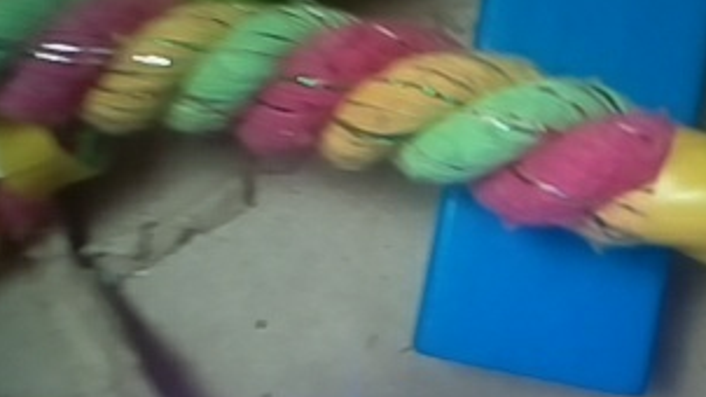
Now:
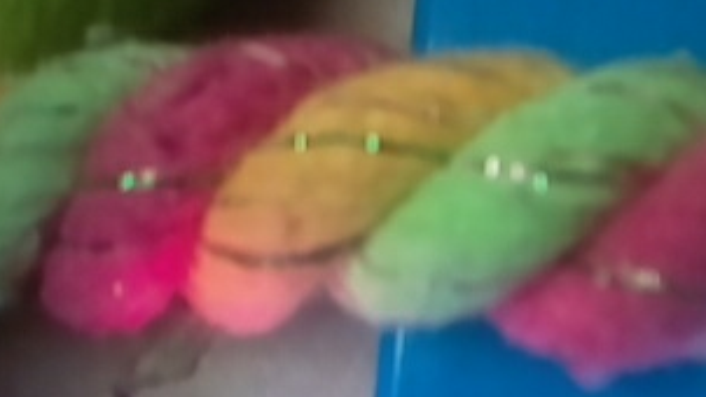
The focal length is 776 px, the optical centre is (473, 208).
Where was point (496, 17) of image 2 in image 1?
out of view
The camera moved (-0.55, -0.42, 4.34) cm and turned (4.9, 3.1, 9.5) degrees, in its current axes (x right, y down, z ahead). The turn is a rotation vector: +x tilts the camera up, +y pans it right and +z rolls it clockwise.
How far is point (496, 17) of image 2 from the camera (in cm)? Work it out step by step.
In image 1: out of view, so can't triangulate
Depth ~ 6.2 cm
